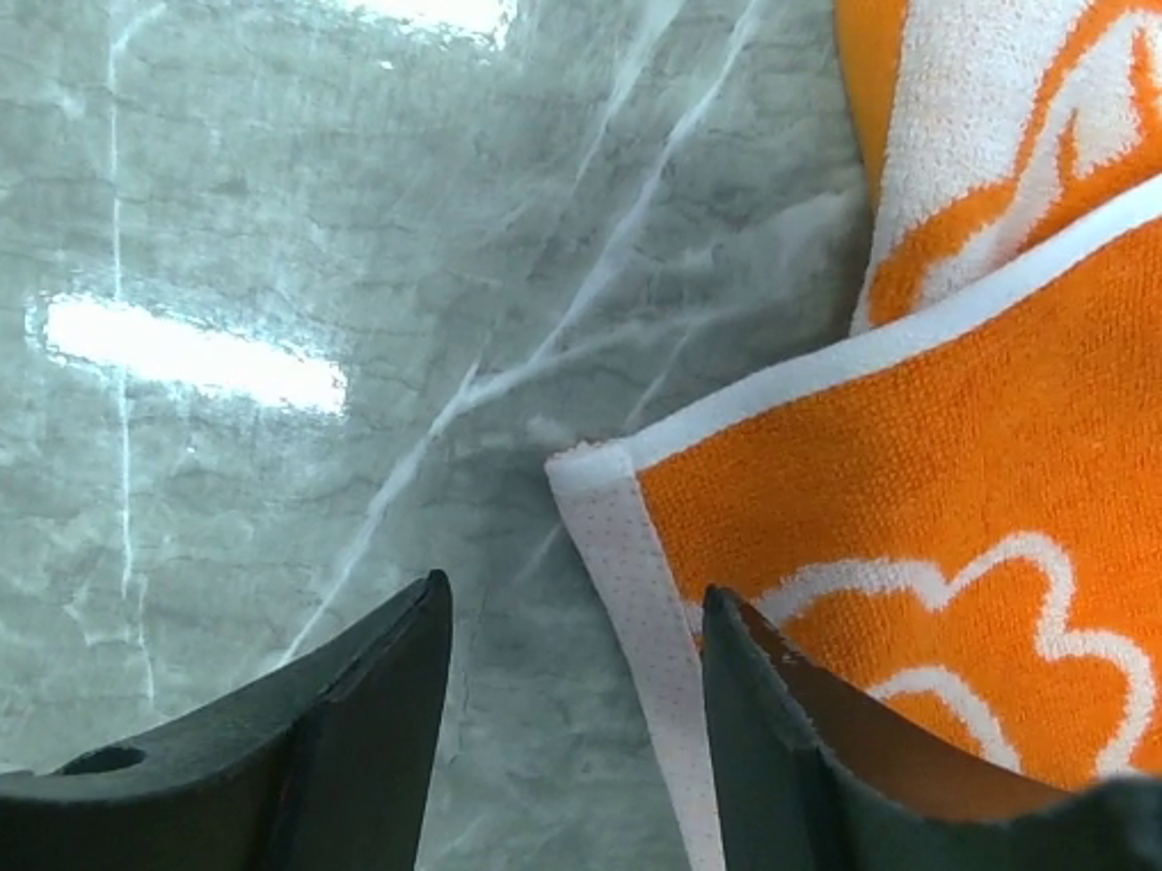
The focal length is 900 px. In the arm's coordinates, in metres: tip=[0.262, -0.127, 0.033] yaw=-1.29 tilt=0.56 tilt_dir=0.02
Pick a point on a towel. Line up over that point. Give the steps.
Towel: at (1041, 506)
Where the gripper would land: (559, 543)
Gap right in the image ~ 0.094 m
Gap up in the image ~ 0.008 m
Image right, in the arm's axes = (cos(yaw), sin(yaw)) = (cos(-1.29), sin(-1.29)) = (0.277, -0.961)
Image up, in the arm's axes = (-sin(yaw), cos(yaw)) = (0.961, 0.277)
Move = gap right * image right + gap up * image up = 0.094 * (0.277, -0.961) + 0.008 * (0.961, 0.277) = (0.034, -0.088) m
Target = tip + move = (0.262, -0.127) + (0.034, -0.088) = (0.296, -0.215) m
Distance to move = sqrt(0.034**2 + (-0.088)**2) = 0.094 m
Lined up to begin with (within 0.02 m)? 0.094 >= 0.02, so no
